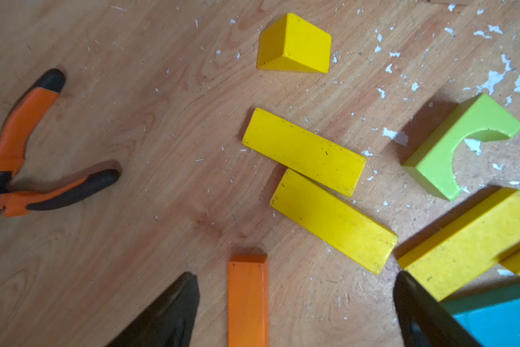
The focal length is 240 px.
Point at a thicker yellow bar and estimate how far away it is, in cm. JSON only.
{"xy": [470, 241], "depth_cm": 15.6}
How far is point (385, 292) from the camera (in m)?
0.176
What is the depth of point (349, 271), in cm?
18.1
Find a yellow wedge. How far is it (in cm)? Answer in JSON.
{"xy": [294, 43], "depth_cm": 16.6}
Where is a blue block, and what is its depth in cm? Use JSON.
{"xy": [511, 318], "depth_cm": 15.1}
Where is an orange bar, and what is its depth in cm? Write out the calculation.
Location: (248, 310)
Edges: (228, 310), (269, 310)
Size in the image = 269 - 228 = 41 px
Physical size ≈ 3.1 cm
Depth = focal length × physical size / size in the image = 240 × 3.1 / 41 = 18.1 cm
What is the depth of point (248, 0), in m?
0.197
